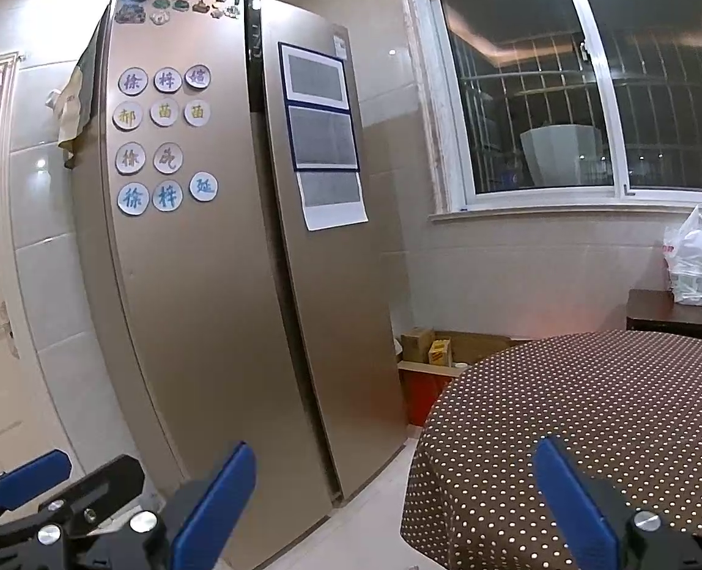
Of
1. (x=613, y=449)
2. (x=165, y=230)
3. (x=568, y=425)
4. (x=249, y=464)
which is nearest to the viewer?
(x=249, y=464)

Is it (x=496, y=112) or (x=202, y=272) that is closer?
(x=202, y=272)

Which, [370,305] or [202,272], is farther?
[370,305]

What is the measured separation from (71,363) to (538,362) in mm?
1525

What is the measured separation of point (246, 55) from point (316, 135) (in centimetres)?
35.0

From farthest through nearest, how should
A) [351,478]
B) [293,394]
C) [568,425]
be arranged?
[351,478]
[293,394]
[568,425]

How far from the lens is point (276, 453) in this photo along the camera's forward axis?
0.990m

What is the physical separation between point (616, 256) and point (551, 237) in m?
0.268

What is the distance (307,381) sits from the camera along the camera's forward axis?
3.639 feet

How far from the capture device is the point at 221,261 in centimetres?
89.2

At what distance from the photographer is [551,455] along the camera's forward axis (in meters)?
0.091

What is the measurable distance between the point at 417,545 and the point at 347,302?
0.878 meters

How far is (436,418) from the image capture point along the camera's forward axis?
0.413m

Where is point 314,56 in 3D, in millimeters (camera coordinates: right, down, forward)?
(-142, -783, 1110)

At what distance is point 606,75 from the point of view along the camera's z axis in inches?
42.20

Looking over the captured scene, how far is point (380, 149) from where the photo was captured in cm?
173.2

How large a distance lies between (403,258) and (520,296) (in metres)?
0.586

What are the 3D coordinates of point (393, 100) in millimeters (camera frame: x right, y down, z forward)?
(177, -884, 1631)

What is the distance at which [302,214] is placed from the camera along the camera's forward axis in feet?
3.542

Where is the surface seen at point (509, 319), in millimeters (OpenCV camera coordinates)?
(667, 135, 1484)

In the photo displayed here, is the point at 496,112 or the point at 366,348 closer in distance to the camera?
the point at 366,348

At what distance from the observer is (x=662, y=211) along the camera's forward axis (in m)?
0.985

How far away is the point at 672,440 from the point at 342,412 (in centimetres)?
103.9
